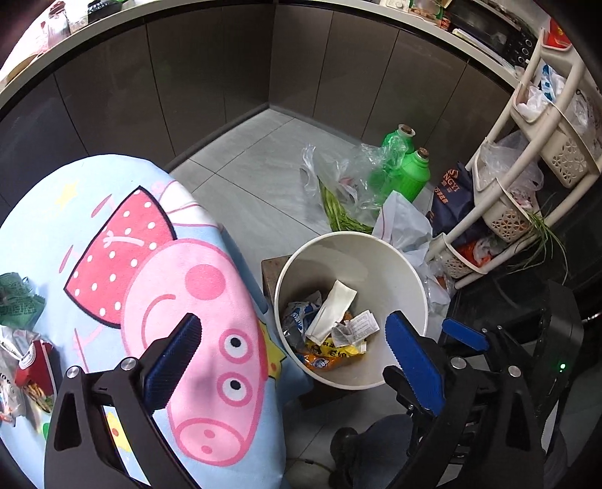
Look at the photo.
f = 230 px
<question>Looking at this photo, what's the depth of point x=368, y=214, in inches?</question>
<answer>31.4 inches.</answer>
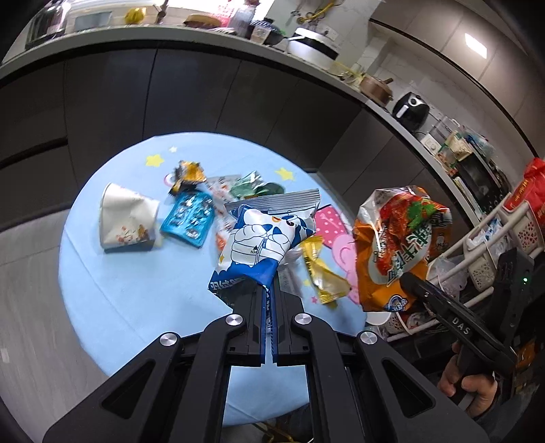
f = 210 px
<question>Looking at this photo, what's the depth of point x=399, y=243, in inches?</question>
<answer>7.5 inches.</answer>
